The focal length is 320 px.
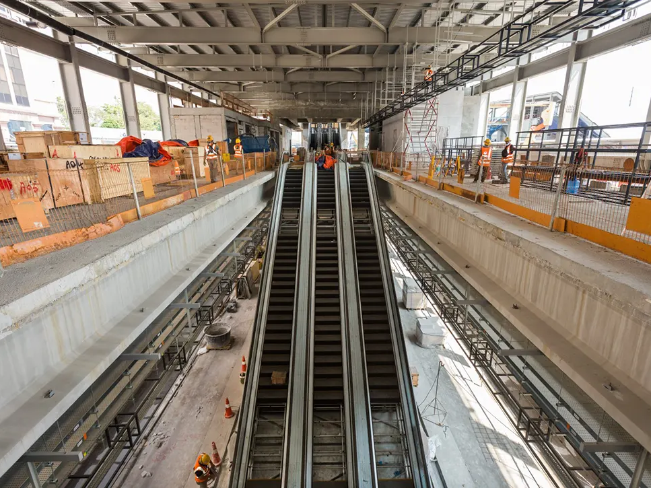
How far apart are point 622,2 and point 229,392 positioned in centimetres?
1124

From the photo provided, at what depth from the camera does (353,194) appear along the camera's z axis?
41.4 feet

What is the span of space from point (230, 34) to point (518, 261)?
1281 cm

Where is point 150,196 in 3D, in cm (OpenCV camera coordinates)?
(-337, -91, 626)

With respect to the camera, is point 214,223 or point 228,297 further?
point 228,297

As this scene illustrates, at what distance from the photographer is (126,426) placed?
4259 mm

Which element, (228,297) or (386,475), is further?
(228,297)

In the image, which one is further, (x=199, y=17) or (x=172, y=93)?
(x=172, y=93)

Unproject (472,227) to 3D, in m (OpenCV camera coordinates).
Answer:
(2.85, -0.31, 6.17)

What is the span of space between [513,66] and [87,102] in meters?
22.6

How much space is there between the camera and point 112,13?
12022 millimetres

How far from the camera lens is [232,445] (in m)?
7.60

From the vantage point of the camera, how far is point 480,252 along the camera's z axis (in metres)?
6.06

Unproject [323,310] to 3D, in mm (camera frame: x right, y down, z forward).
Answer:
(-45, 1636, 7892)

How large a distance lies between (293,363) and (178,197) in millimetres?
4149

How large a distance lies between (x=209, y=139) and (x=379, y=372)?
7.68 meters

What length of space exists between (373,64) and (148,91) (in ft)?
52.0

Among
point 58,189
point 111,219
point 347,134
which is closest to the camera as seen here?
point 111,219

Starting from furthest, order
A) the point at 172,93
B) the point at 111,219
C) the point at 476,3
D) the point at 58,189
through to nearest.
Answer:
the point at 172,93 > the point at 476,3 > the point at 58,189 > the point at 111,219

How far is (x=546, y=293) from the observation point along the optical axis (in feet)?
13.5

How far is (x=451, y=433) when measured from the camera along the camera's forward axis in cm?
832

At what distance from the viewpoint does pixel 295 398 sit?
5984mm

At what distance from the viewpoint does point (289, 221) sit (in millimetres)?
11637
